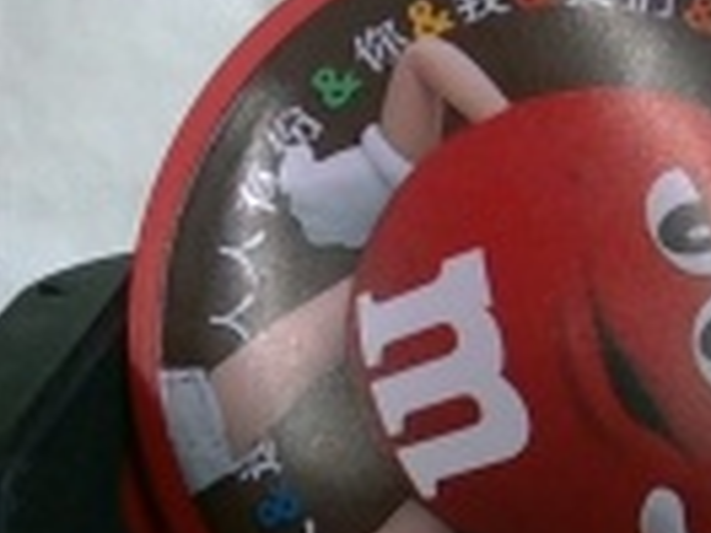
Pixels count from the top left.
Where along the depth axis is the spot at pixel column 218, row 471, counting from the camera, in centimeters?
Looks like 7.5 centimeters.

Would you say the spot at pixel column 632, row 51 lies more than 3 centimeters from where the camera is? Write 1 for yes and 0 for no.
1

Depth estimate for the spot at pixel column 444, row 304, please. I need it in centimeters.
Estimated at 7.2 centimeters.

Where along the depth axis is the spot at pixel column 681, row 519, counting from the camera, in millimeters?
I'd say 71 millimeters.

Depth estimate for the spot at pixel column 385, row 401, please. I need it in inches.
The camera is 2.9 inches from the spot at pixel column 385, row 401.

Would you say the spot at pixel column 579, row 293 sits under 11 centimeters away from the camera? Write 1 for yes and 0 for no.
1

